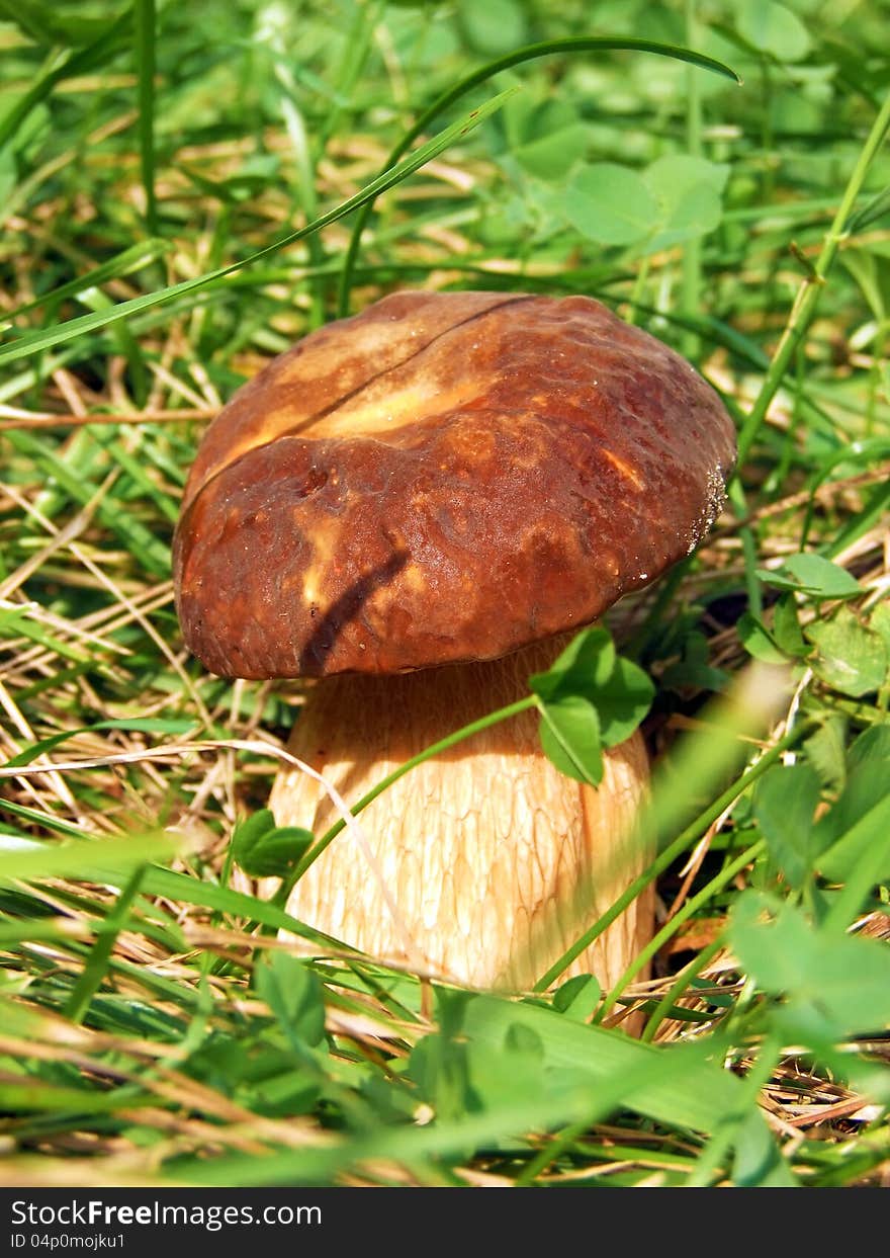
How far does the mushroom stem seen at (x=464, y=827) lie from the point of view of this shot (cm)?
Answer: 26.6 cm
What's the camera's distance to the green leaf seen at (x=589, y=703) (cm)?
Answer: 22.2 cm
From the camera's point of view, which is nearer: the spot at pixel (x=486, y=1068) or the spot at pixel (x=408, y=822)?
Answer: the spot at pixel (x=486, y=1068)
What is the distance between the camera and the spot at pixel (x=510, y=915) (cm)?
Answer: 26.3 cm
